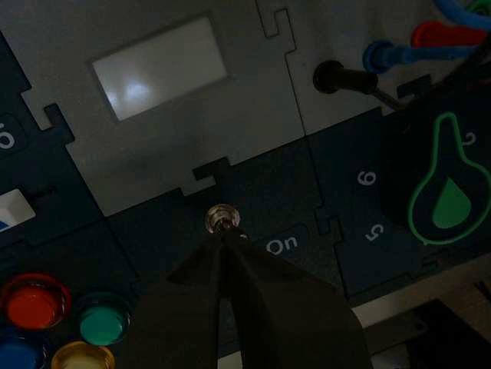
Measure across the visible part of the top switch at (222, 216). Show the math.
True span ≈ 1.6 cm
Edge pixels: (204, 221), (239, 212)
Apparent span = √((239 - 204)² + (221 - 212)²) = 36 px
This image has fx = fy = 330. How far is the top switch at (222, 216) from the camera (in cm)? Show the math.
Distance = focal length × true span / apparent span = 330 × 1.6 / 36 = 14.7 cm
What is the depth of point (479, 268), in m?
0.29
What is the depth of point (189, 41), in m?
0.13
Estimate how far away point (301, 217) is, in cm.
15.9
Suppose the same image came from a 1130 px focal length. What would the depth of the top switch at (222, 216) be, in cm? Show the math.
Distance = focal length × true span / apparent span = 1130 × 1.6 / 36 = 50.2 cm
